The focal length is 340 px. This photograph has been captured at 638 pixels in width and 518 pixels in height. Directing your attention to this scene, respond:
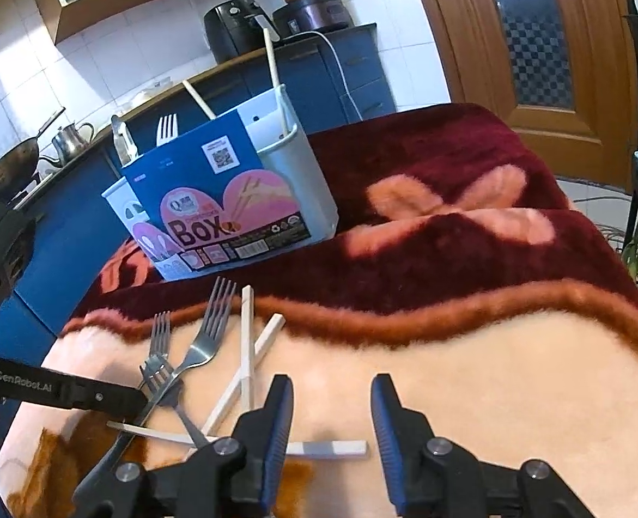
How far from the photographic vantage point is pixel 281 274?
0.242 m

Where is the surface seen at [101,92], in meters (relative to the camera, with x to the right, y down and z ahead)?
(-0.847, -0.682, 0.992)

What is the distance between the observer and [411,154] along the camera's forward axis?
33.2cm

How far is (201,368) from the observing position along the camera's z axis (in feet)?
0.645

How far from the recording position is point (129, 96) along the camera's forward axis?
3.552 feet

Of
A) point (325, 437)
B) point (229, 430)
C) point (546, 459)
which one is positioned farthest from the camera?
point (229, 430)

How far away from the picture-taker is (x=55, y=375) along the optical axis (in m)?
0.122

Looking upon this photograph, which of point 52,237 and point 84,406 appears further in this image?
point 52,237

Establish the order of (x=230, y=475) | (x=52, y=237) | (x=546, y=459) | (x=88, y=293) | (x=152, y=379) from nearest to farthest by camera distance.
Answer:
1. (x=230, y=475)
2. (x=546, y=459)
3. (x=152, y=379)
4. (x=88, y=293)
5. (x=52, y=237)

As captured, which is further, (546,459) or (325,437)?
(325,437)

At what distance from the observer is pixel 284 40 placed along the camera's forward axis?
46.38 inches

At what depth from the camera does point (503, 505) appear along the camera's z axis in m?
0.055

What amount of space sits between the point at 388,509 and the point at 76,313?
0.460 meters

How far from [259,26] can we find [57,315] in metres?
1.180

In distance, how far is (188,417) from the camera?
0.542 ft

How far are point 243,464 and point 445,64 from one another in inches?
61.07

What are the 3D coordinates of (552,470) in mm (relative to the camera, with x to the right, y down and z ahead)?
(59, 51, 55)

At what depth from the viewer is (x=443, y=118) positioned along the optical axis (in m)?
0.399

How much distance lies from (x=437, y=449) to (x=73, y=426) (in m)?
0.284

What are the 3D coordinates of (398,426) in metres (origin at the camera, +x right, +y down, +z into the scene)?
(0.022, 0.047, 0.083)

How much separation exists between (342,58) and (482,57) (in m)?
0.576

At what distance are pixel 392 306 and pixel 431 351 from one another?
0.039 metres

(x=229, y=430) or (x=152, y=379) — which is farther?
(x=152, y=379)
